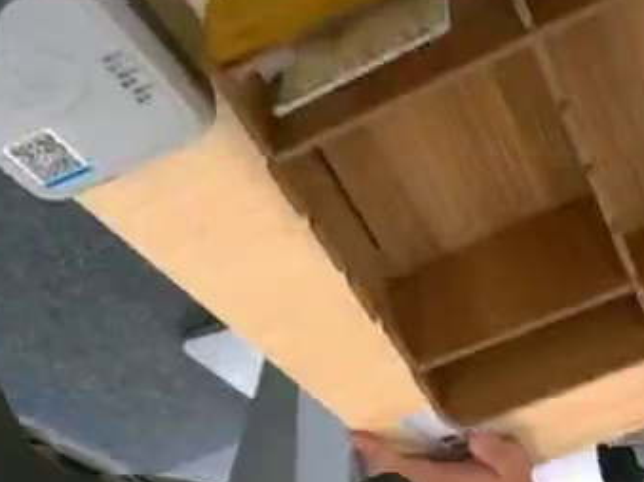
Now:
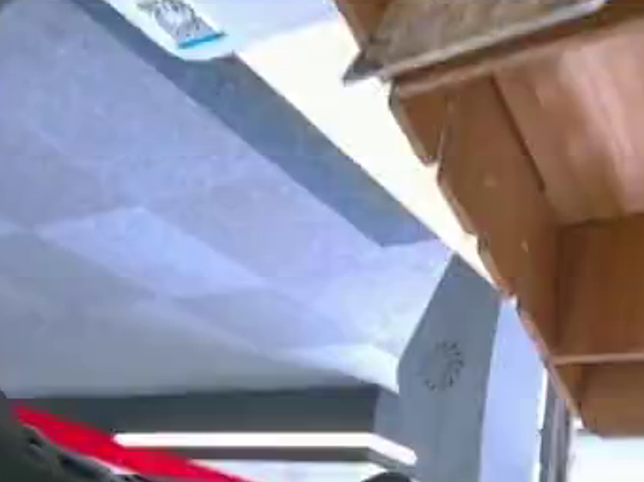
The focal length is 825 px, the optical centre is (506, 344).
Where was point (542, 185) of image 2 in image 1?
[376, 243]
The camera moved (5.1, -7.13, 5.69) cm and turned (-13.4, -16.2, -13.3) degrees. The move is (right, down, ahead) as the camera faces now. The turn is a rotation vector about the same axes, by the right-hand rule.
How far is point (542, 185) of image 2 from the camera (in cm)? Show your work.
Match in image 1: (376, 243)
Lens distortion: small
Without the rotation = (376, 243) rotated by (13.4, 16.2, 13.3) degrees = (661, 36)
Disparity in y = 36 - 185 = -149 px
Pixels from centre = 36 - 344 = -308 px
Depth = (focal length · move down - pixels from centre · move ahead) / disparity = (825 · (-7.13) - (-308) · 5.69) / (-149) = (-5882.25 - (-1752.52)) / (-149) = -4129.73 / (-149) = 27.7 cm
